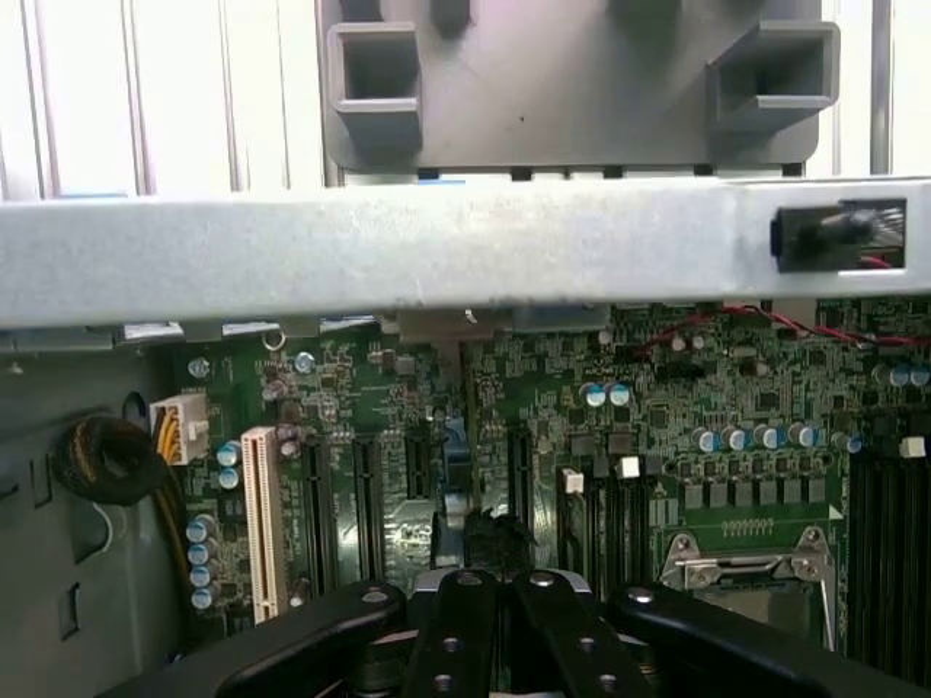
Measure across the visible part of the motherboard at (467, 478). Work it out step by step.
Actual size: about 27.9 cm
Endpoints: (182, 478), (863, 478)
Size in the image = 863 - 182 = 681 px
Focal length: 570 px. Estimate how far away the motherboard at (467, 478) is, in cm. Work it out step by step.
Depth = focal length * actual size / size in the image = 570 * 27.9 / 681 = 23.4 cm
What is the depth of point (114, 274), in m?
0.075
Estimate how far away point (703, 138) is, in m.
0.242
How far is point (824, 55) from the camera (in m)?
0.203
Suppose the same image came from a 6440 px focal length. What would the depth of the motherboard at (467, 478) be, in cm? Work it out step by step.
Depth = focal length * actual size / size in the image = 6440 * 27.9 / 681 = 263.8 cm
